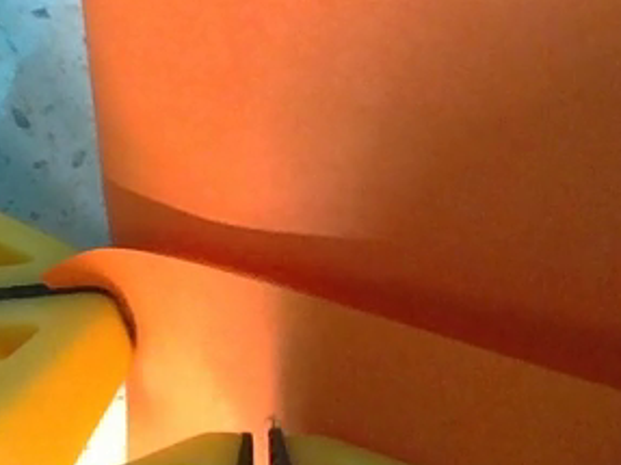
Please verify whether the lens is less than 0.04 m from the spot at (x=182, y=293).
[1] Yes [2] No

2

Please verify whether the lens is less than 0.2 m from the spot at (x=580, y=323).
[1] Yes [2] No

1

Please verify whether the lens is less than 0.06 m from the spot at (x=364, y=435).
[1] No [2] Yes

1

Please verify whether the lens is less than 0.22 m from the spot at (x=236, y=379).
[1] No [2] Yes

2

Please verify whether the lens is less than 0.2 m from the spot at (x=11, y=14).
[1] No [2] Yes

2

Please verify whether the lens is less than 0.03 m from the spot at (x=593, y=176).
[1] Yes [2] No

2

